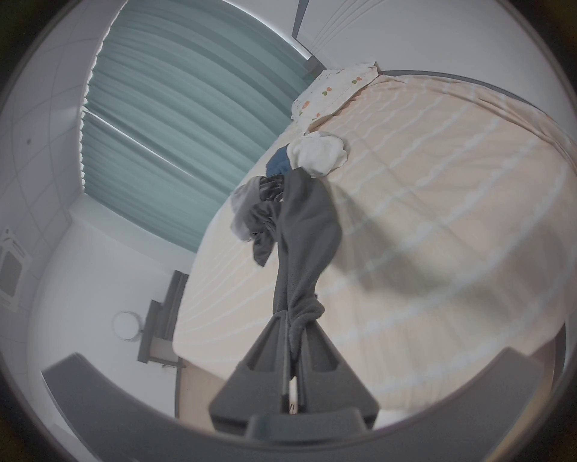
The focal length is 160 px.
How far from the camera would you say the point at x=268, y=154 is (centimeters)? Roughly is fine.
about 107 cm
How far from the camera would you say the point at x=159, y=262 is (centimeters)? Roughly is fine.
about 222 cm
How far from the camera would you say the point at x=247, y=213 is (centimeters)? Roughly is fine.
about 52 cm
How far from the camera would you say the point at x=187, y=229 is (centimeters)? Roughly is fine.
about 231 cm
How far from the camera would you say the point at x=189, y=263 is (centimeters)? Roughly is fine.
about 263 cm
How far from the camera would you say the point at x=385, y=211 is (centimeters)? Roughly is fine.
about 22 cm
